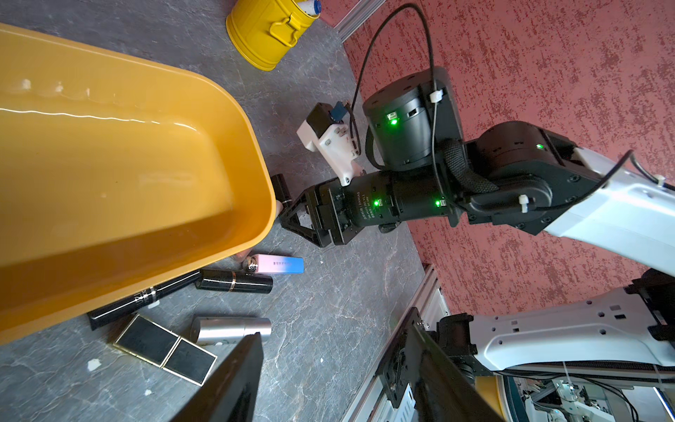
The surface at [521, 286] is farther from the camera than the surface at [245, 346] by 21.3 inches.
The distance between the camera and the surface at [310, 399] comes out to 11.6 inches.
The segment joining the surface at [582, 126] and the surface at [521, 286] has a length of 14.9 inches.
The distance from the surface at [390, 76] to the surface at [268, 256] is 25.3 inches.
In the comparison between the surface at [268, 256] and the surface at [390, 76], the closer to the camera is the surface at [268, 256].
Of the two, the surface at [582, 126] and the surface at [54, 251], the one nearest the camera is the surface at [54, 251].
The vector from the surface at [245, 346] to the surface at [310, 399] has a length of 10.9 inches.
